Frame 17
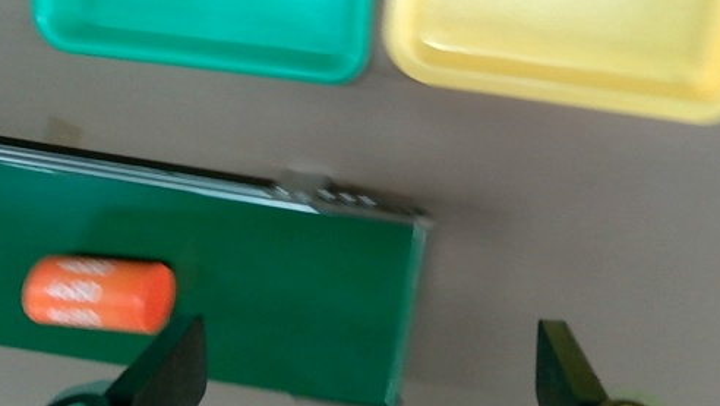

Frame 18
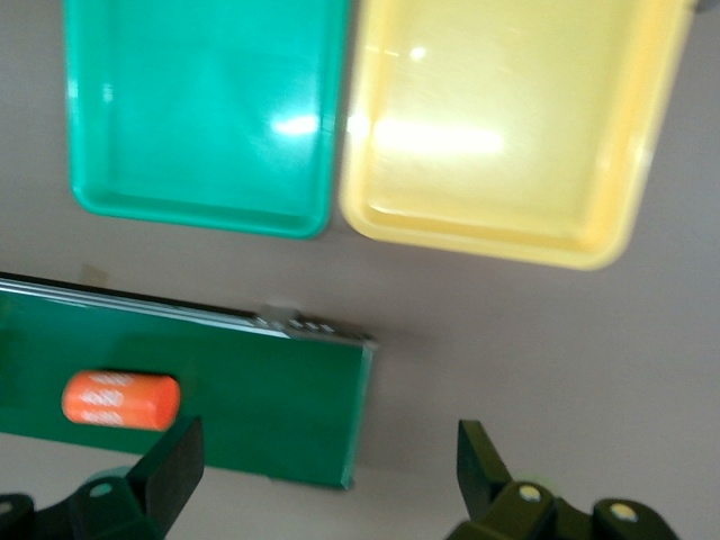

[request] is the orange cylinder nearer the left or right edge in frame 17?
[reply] left
